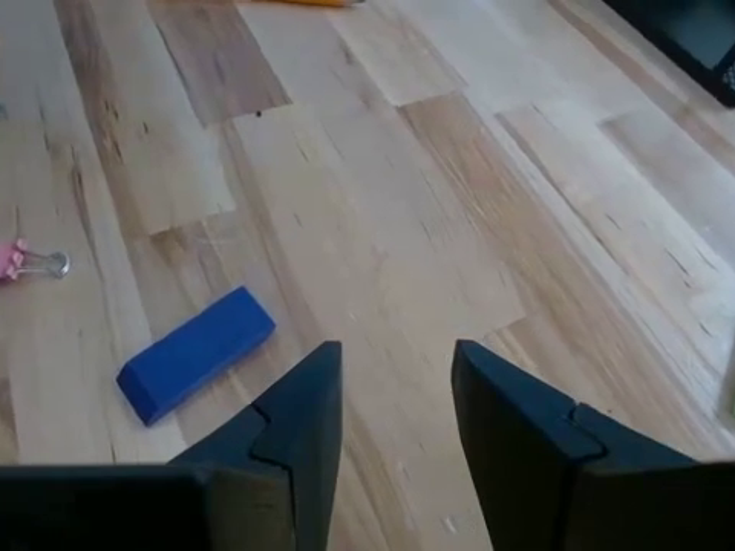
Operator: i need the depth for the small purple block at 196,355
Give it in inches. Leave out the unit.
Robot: 6.2
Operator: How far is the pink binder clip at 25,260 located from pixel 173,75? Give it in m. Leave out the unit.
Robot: 0.111
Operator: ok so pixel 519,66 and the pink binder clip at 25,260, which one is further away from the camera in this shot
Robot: pixel 519,66
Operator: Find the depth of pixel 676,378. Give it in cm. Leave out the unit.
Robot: 17.9
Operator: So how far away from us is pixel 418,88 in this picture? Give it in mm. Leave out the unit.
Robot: 247
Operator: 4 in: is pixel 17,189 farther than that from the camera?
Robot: Yes
